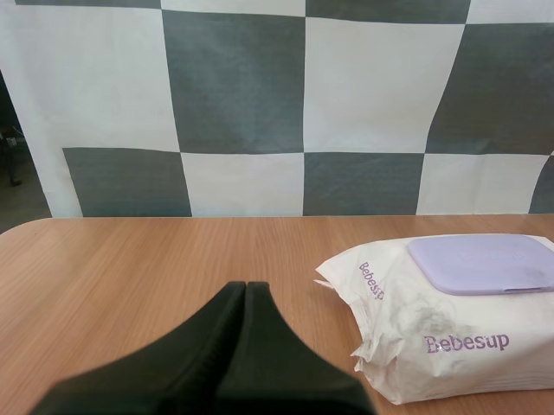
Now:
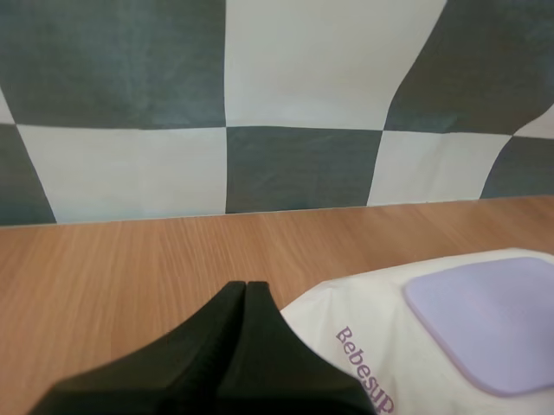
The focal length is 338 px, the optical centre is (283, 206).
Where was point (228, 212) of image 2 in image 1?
[304, 214]
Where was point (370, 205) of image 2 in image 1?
[418, 214]
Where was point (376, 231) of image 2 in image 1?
[421, 232]
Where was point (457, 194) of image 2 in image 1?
[504, 209]
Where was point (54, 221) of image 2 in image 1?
[190, 215]
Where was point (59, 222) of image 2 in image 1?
[193, 216]
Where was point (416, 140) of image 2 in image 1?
[455, 160]
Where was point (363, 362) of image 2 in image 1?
[373, 280]
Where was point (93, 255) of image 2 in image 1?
[214, 235]
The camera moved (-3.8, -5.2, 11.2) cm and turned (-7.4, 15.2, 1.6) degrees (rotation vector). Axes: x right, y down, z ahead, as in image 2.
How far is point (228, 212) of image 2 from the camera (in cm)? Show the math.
Same point in image 1: (304, 214)
Lens distortion: small
With the camera's turn undone = (304, 214) rotated by (7.4, -15.2, -1.6) degrees = (213, 170)
Shift in y = 170 - 212 = -42 px
Pixels from centre = 170 - 206 = -36 px
Depth = (focal length * move down - pixels from centre * move ahead) / shift = (338 * (-5.2) - (-36) * 11.2) / (-42) = (-1757.6 - (-403.2)) / (-42) = -1354.4 / (-42) = 32.2 cm
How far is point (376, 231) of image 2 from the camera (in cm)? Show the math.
Same point in image 1: (421, 232)
Lens distortion: small
With the camera's turn undone = (421, 232) rotated by (7.4, -15.2, -1.6) degrees = (324, 185)
Shift in x = 324 - 376 = -52 px
Pixels from centre = 324 - 283 = 41 px
Depth = (focal length * move right - pixels from centre * move ahead) / shift = (338 * (-3.8) - 41 * 11.2) / (-52) = (-1284.4 - 459.2) / (-52) = -1743.6 / (-52) = 33.5 cm
